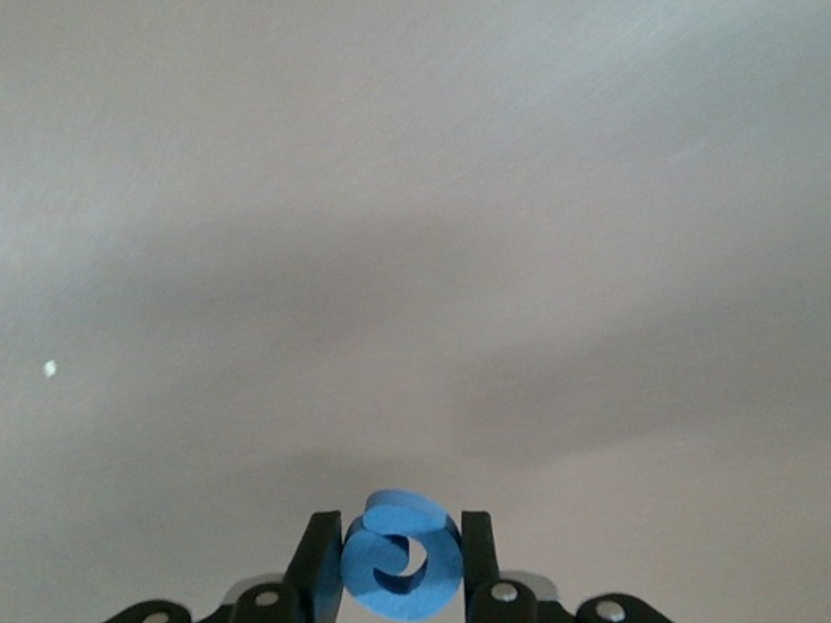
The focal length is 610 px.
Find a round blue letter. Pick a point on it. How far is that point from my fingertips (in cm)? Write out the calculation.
Where the fingertips would meet: pixel (399, 543), depth: about 16.4 cm
Round blue letter: pixel (397, 573), depth: about 14.8 cm
Ahead = object depth - fingertip depth = 14.8 - 16.4 = -1.6 cm
Right of the fingertips: about 0.0 cm
Down from the fingertips: about 0.2 cm
Distance = sqrt(ahead^2 + right^2 + down^2) = sqrt((-1.6)^2 + 0.0^2 + 0.2^2) = 1.6 cm
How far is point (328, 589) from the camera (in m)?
0.137
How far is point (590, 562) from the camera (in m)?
0.233
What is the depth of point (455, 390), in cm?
21.4
